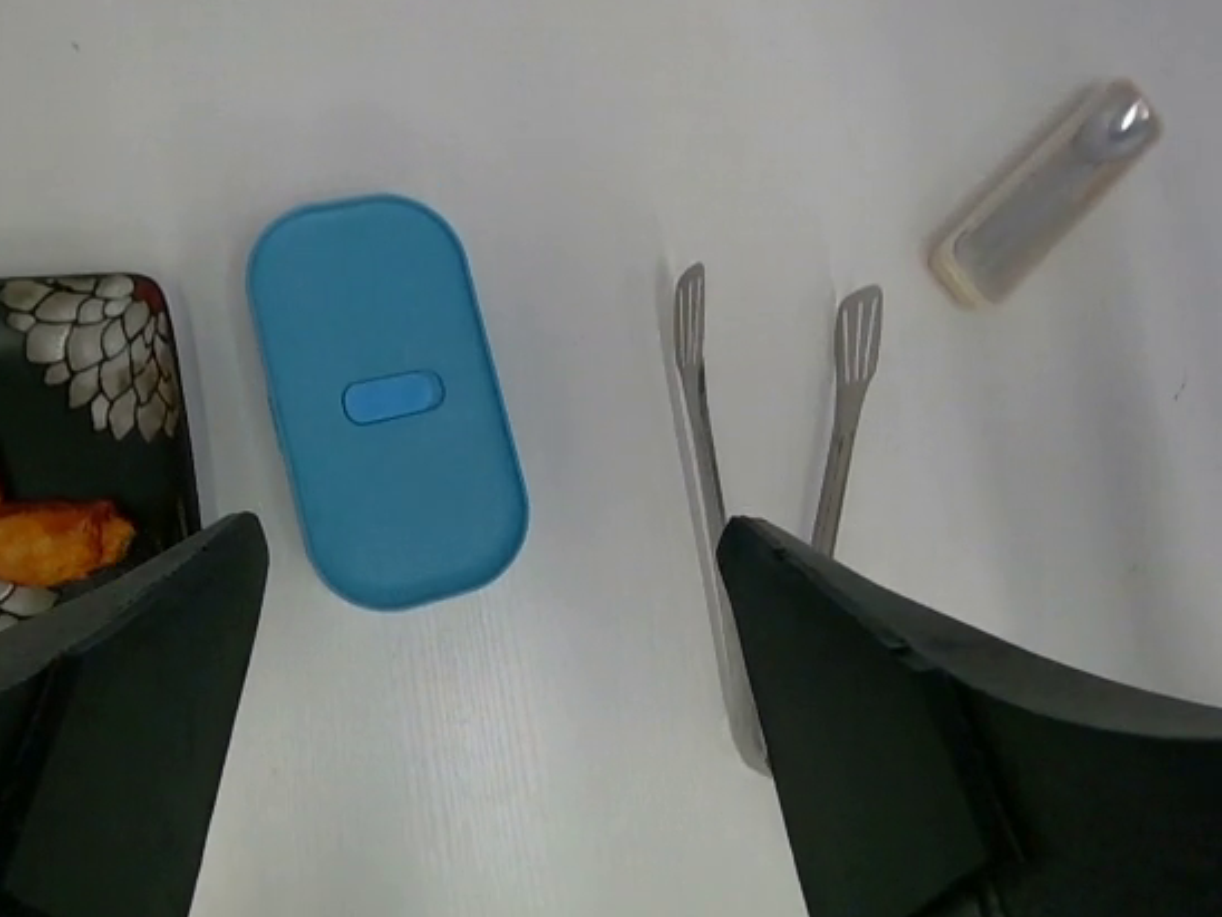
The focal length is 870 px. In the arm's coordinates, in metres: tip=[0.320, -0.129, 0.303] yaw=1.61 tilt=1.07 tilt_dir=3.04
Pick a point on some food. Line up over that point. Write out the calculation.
Food: at (18, 536)
Where the gripper would land: (368, 567)
Gap right in the picture ≈ -0.147 m
Gap up in the picture ≈ 0.011 m
Picture right, in the arm's axes = (cos(yaw), sin(yaw)) = (cos(1.61), sin(1.61)) = (-0.039, 0.999)
Picture up, in the arm's axes = (-sin(yaw), cos(yaw)) = (-0.999, -0.039)
Move = gap right × picture right + gap up × picture up = -0.147 × (-0.039, 0.999) + 0.011 × (-0.999, -0.039) = (-0.005, -0.147) m
Goal = tip + move = (0.320, -0.129) + (-0.005, -0.147) = (0.315, -0.276) m
Distance to move = √((-0.005)² + (-0.147)²) = 0.147 m
Lined up before the move (within 0.02 m)? 0.147 ≥ 0.02, so no
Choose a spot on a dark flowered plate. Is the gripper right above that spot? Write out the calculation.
Dark flowered plate: at (108, 364)
Where the gripper would land: (368, 567)
Gap right in the picture ≈ -0.121 m
Gap up in the picture ≈ 0.091 m
Picture right, in the arm's axes = (cos(yaw), sin(yaw)) = (cos(1.61), sin(1.61)) = (-0.039, 0.999)
Picture up, in the arm's axes = (-sin(yaw), cos(yaw)) = (-0.999, -0.039)
Move = gap right × picture right + gap up × picture up = -0.121 × (-0.039, 0.999) + 0.091 × (-0.999, -0.039) = (-0.086, -0.124) m
Goal = tip + move = (0.320, -0.129) + (-0.086, -0.124) = (0.234, -0.253) m
Distance to move = √((-0.086)² + (-0.124)²) = 0.151 m
Lined up (within 0.02 m)? 0.151 ≥ 0.02, so no
